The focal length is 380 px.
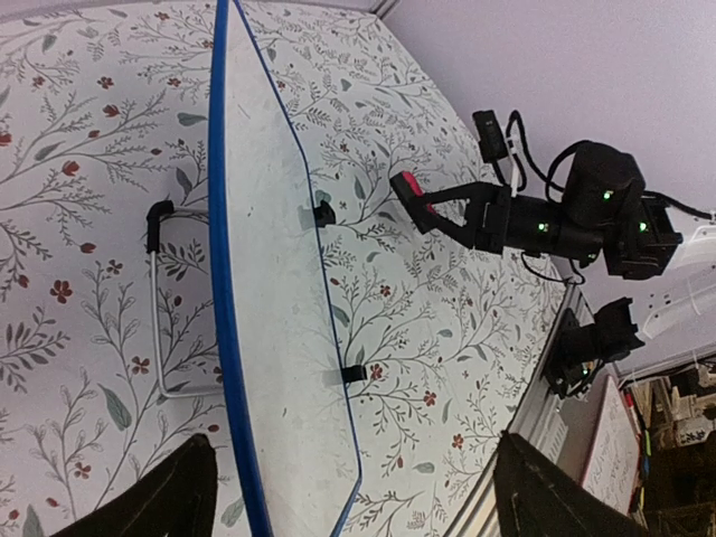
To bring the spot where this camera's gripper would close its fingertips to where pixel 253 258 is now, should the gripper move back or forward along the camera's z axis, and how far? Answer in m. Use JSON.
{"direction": "forward", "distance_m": 0.052}

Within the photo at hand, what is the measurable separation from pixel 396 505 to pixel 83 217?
361 millimetres

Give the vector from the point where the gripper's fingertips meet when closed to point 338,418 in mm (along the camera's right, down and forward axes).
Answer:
(-12, 58, 159)

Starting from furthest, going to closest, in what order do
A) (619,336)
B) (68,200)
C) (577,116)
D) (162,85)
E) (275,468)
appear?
(577,116) → (619,336) → (162,85) → (68,200) → (275,468)

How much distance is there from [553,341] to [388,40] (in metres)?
0.640

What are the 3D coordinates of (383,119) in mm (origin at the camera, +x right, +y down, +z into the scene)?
(42, -210, 527)

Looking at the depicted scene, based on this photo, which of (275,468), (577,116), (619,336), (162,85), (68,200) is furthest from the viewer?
(577,116)

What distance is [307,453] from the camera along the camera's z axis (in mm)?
156

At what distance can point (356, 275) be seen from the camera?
381mm

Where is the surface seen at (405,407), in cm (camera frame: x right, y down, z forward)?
(5.0, 14.0, 35.1)

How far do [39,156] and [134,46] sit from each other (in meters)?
0.176

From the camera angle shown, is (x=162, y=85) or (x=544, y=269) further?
(x=544, y=269)

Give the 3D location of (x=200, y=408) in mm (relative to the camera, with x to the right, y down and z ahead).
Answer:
(-110, 104, 245)

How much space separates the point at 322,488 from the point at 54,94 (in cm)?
38.3

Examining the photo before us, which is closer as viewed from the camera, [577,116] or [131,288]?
[131,288]

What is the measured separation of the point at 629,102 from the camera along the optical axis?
52.4 cm

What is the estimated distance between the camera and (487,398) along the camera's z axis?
1.395 feet

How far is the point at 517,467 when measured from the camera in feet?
0.258

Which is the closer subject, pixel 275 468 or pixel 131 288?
pixel 275 468

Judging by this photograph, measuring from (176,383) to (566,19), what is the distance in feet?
2.613

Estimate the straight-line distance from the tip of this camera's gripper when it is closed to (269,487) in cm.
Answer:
3.3

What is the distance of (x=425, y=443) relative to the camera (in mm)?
346

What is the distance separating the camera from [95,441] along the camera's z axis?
19.2 cm

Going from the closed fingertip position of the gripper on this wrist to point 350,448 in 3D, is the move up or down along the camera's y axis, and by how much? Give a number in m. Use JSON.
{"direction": "down", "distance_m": 0.094}

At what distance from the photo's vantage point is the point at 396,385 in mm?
354

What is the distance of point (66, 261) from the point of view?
8.79 inches

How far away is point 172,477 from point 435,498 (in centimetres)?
34.0
